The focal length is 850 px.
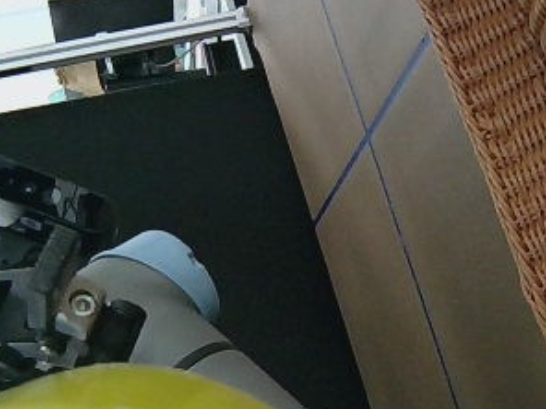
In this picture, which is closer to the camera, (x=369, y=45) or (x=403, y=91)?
(x=403, y=91)

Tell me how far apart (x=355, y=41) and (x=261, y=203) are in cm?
52.2

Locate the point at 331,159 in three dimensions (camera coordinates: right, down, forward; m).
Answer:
(0.085, -0.066, 1.242)

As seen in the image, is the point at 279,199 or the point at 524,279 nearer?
the point at 524,279

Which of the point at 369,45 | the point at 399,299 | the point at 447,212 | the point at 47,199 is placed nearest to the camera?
the point at 47,199

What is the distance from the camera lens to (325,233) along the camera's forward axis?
54.81 inches

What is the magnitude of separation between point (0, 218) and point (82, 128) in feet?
3.613

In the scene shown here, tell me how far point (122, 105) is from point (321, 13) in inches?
20.53

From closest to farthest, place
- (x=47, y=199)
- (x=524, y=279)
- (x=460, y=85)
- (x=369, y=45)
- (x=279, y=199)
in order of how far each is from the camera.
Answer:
1. (x=47, y=199)
2. (x=524, y=279)
3. (x=460, y=85)
4. (x=369, y=45)
5. (x=279, y=199)

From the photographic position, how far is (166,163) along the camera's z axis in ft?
4.904

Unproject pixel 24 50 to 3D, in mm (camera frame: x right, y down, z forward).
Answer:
(-428, -265, 1503)

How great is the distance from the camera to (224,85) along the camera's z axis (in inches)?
61.02

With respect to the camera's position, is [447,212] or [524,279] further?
[447,212]

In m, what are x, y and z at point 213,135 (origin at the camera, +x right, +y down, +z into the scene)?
(-0.106, -0.122, 1.518)

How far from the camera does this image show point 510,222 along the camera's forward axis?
0.582 m

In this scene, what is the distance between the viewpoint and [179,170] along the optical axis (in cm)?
149.3

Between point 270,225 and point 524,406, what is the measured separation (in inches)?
29.32

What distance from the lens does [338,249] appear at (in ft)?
4.377

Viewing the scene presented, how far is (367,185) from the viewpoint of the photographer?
1100mm

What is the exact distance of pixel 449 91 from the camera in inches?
31.08

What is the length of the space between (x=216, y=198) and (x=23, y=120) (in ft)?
1.173

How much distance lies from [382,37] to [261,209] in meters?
0.606

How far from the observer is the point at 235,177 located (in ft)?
4.911
